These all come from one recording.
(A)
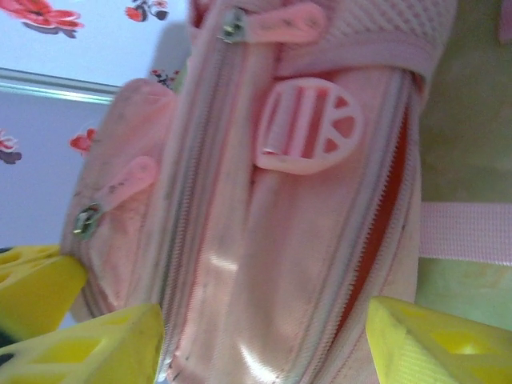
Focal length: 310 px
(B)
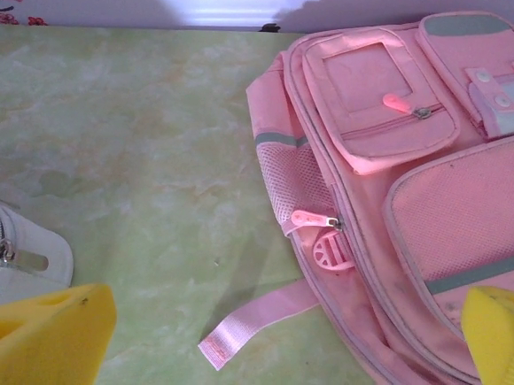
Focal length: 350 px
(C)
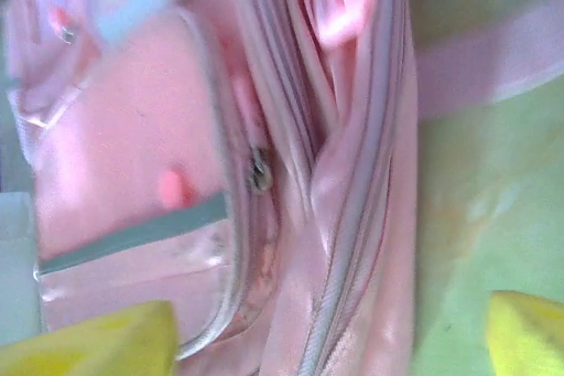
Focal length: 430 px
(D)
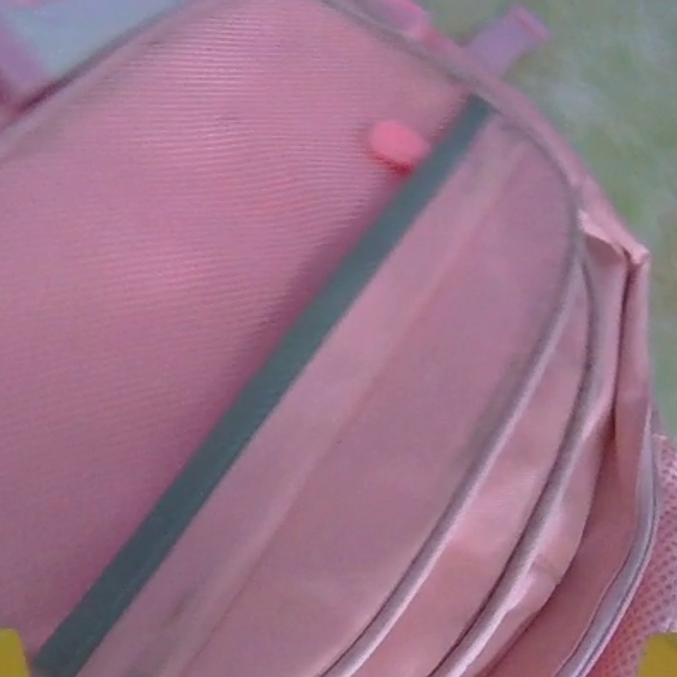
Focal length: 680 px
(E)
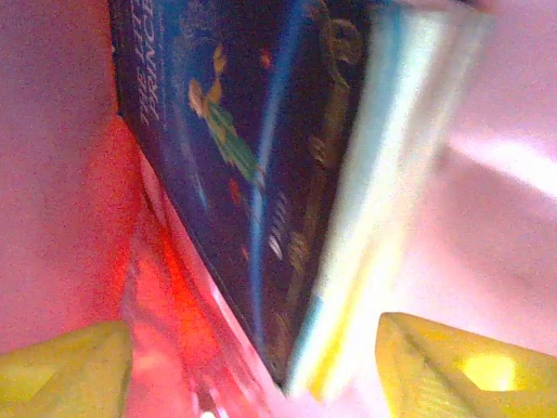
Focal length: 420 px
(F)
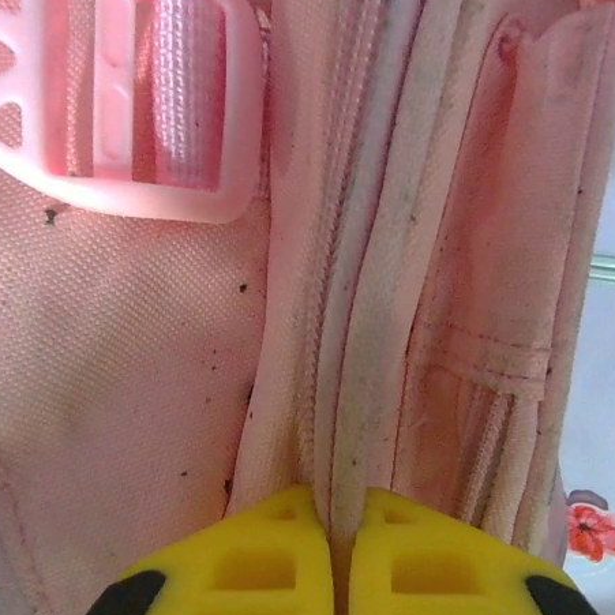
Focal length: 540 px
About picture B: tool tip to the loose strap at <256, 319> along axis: 4.5in
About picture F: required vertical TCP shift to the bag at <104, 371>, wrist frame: Up 0.8in
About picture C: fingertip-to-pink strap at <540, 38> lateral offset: Right 2.8in
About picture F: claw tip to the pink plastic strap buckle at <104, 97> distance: 2.8in
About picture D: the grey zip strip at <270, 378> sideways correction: Left 0.6in
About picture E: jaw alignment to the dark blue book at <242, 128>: Left 0.1in; up 1.2in
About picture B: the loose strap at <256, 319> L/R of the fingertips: Left
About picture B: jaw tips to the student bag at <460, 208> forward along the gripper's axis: 6.2in
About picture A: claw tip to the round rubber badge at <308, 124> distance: 2.6in
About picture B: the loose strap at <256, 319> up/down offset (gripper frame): Down 6.4in
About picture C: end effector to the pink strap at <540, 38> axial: 3.0in
